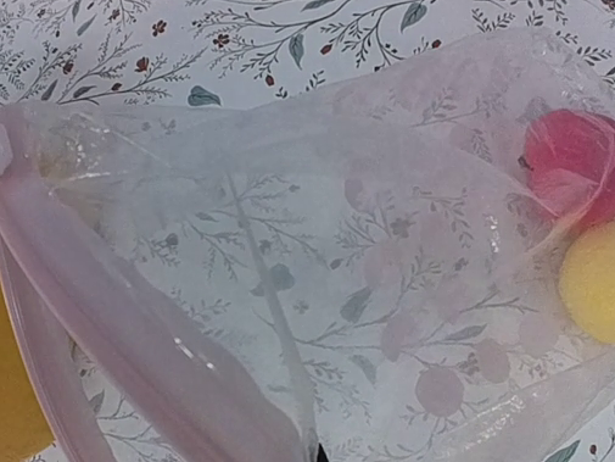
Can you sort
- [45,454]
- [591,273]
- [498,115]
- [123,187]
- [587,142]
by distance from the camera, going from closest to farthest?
[591,273]
[587,142]
[498,115]
[123,187]
[45,454]

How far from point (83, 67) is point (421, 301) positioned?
1.258 feet

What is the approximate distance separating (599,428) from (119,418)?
38.6 centimetres

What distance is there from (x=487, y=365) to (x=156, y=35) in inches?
15.24

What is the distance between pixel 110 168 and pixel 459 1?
0.312 metres

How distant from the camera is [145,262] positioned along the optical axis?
0.292m

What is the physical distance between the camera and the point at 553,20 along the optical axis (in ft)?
0.861

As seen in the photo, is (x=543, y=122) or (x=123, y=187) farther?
(x=123, y=187)

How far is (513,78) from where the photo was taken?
10.62 inches

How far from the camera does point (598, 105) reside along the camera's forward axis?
0.818ft

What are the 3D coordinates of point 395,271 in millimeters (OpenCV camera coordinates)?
(59, 27, 276)

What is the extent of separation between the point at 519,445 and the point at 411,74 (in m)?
0.278

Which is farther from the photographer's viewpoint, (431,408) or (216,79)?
(216,79)

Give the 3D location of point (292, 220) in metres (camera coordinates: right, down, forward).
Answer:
(-0.010, -0.008, 0.297)

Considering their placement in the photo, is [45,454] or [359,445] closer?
[359,445]

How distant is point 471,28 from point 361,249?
19.0 cm

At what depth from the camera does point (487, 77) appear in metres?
0.274

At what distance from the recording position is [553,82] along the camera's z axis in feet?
0.856

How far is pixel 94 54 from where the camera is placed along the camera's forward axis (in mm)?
358

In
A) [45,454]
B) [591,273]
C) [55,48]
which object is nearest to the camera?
[591,273]

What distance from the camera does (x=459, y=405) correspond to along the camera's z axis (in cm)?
25.5

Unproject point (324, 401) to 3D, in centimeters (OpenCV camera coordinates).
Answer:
(1.2, 11.9, 27.4)

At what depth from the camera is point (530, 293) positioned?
25.1 cm
